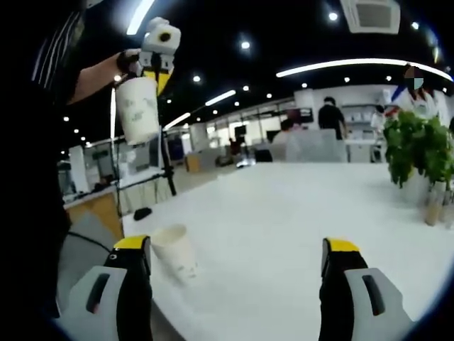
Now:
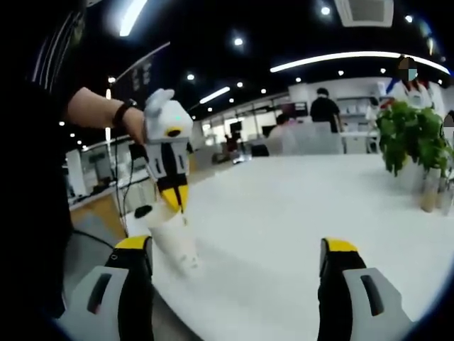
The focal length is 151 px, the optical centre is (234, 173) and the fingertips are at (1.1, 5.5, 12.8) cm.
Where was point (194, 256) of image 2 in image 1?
[192, 266]
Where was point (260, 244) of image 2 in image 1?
[261, 253]
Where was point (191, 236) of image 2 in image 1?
[190, 245]
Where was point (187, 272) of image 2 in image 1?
[185, 281]
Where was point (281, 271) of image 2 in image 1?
[281, 282]
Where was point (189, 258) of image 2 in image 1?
[187, 268]
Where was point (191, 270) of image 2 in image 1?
[189, 279]
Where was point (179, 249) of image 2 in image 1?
[176, 259]
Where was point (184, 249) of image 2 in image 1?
[182, 258]
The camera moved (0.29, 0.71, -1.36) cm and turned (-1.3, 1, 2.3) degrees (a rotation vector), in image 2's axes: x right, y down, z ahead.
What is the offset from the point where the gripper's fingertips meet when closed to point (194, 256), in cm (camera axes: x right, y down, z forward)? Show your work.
Match in image 1: (192, 266)
Lens distortion: too large to triangulate
Estimated depth ≈ 23.7 cm
Right of the camera ≈ -7.2 cm
Down from the camera ≈ 15.2 cm
Offset = (right, down, depth) − fingertips = (-7.2, 15.2, 23.7) − (1.1, 5.5, 12.8) = (-8.3, 9.7, 10.9) cm
Would the fingertips close on that exact spot? no
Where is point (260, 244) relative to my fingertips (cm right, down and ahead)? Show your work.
Match in image 1: (261, 253)
Lens distortion: too large to triangulate
Estimated depth ≈ 29.8 cm
Right of the camera ≈ 5.7 cm
Down from the camera ≈ 15.5 cm
Offset = (right, down, depth) − fingertips = (5.7, 15.5, 29.8) − (1.1, 5.5, 12.8) = (4.6, 10.0, 17.0) cm
Would the fingertips close on that exact spot? no
